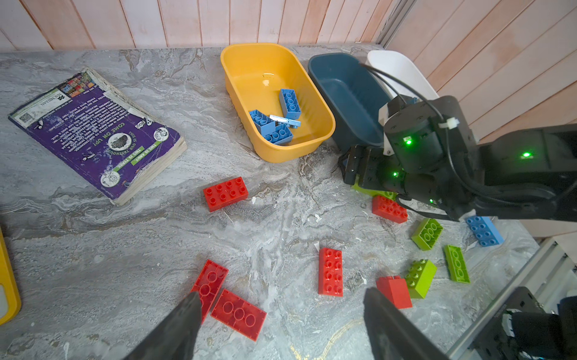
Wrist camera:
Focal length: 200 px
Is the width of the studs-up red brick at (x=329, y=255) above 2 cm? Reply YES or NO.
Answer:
YES.
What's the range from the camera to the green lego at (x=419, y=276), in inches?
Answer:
Around 13.2 in.
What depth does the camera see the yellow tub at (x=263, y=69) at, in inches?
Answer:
Around 18.4 in.
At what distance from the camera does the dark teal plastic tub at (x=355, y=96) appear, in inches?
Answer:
Around 20.8 in.
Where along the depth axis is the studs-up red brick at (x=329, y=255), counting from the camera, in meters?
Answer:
Around 0.319 m.
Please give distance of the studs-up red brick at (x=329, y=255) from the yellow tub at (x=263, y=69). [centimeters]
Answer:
Around 40.2 cm.
